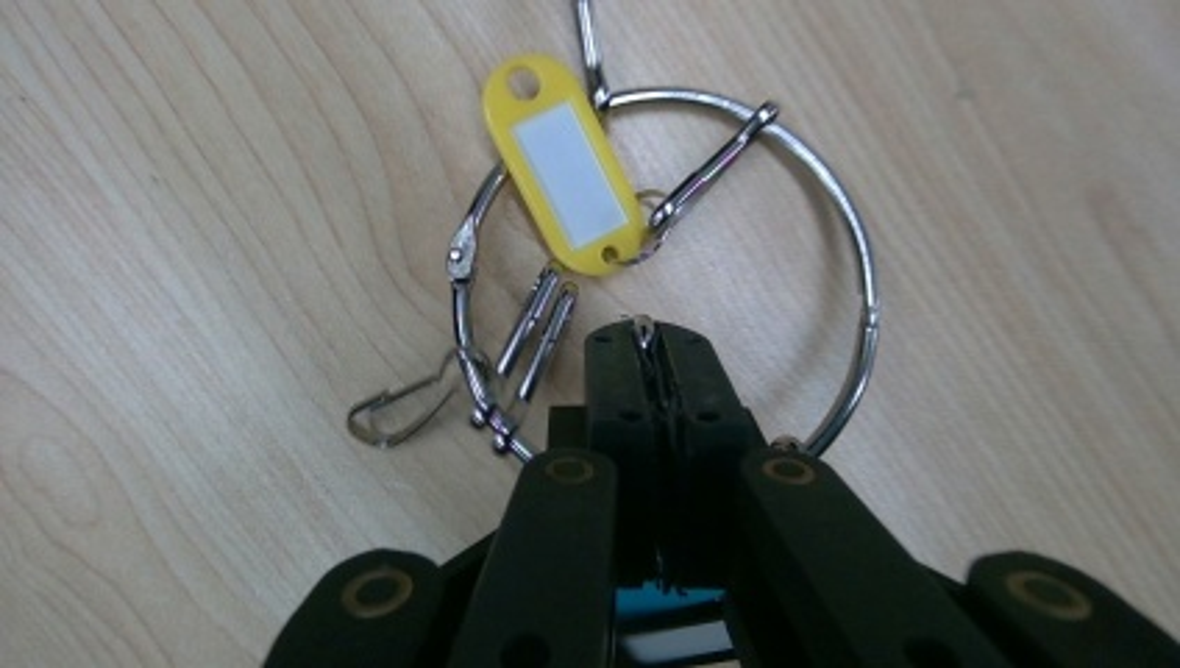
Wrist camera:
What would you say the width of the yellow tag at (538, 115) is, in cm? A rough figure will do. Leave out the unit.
2
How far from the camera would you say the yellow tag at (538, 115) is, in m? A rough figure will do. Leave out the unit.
0.13
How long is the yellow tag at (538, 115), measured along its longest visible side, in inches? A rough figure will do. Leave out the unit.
2
